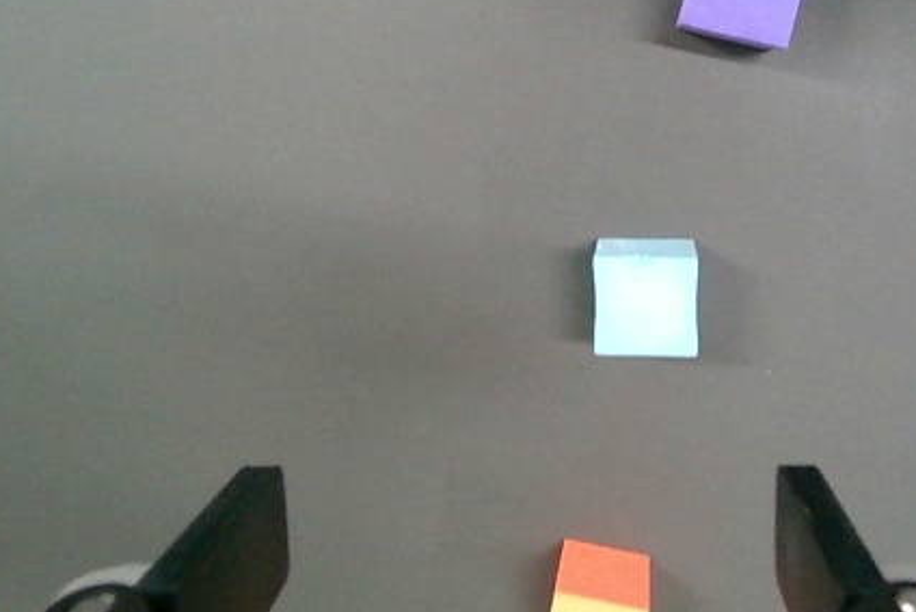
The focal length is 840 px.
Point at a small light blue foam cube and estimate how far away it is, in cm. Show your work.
Location: (642, 277)
Edges: (597, 298), (696, 298)
Size in the image = 696 - 597 = 99 px
Actual size: about 5.8 cm
Distance from the camera = focal length * actual size / size in the image = 840 * 5.8 / 99 = 49.2 cm
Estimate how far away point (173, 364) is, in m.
0.587
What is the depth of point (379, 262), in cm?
56.2
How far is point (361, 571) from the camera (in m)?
0.598
